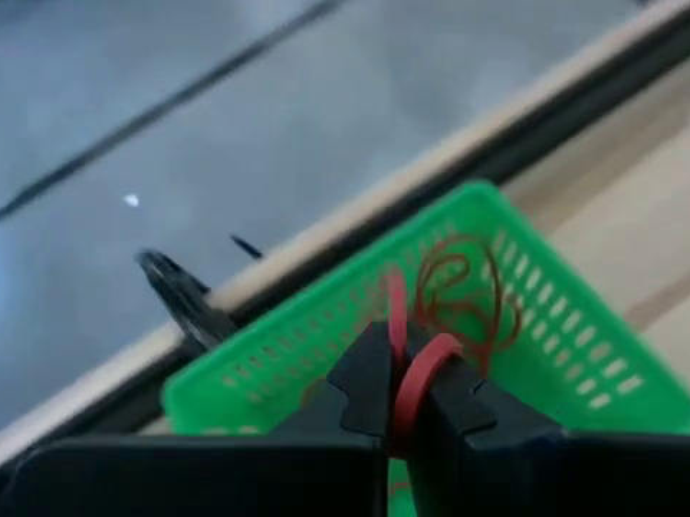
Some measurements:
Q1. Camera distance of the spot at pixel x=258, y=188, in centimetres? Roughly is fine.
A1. 137

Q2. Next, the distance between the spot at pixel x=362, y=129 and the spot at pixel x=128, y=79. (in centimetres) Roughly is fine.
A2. 94

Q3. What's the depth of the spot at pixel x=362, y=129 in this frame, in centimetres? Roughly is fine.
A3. 137

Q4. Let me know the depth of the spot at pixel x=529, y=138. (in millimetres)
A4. 238

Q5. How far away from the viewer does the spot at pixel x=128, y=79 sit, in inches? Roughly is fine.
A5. 67

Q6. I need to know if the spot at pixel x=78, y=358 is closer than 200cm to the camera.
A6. Yes.

